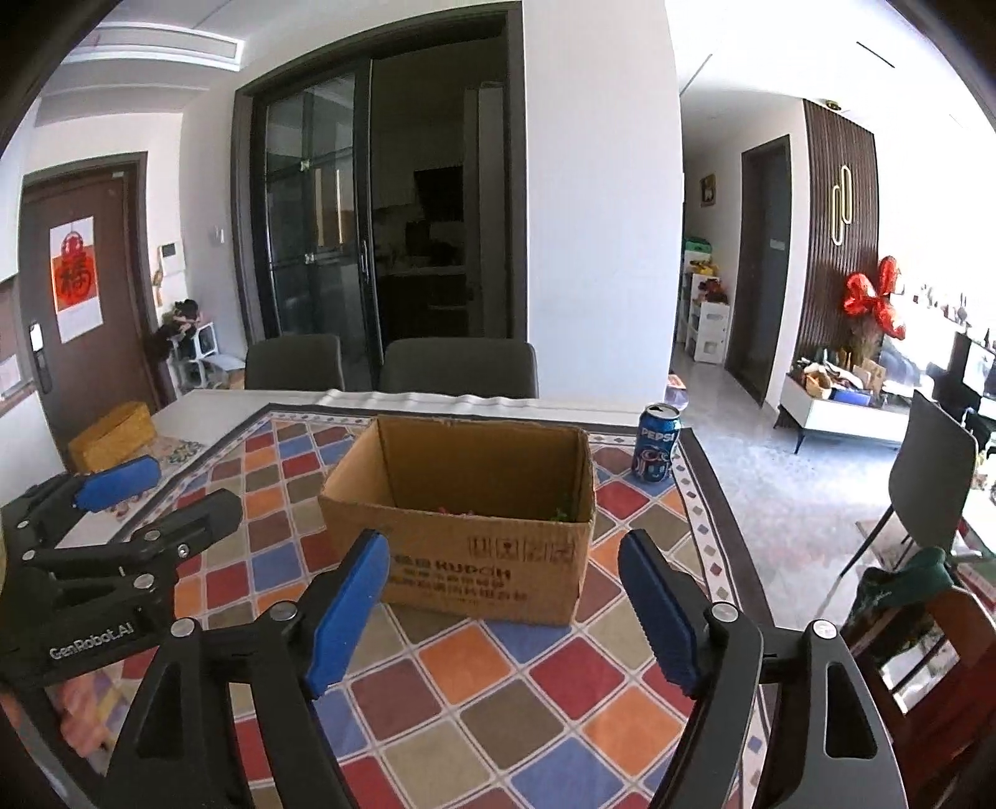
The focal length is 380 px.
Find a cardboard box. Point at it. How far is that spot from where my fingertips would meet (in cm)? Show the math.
Where the fingertips would meet: pixel (506, 534), depth ≈ 12.9 cm
Cardboard box: pixel (492, 557), depth ≈ 29.5 cm
Forward = object depth - fingertip depth = 29.5 - 12.9 = 16.6 cm
Right of the fingertips ≈ -1.0 cm
Down from the fingertips ≈ 6.7 cm
Total distance = √(forward² + right² + down²) = √(16.6² + (-1.0)² + 6.7²) = 17.9 cm
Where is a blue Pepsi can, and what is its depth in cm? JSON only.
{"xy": [658, 428], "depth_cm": 50.2}
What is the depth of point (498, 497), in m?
0.445
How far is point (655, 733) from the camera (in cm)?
22.9
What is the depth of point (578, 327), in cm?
146.3
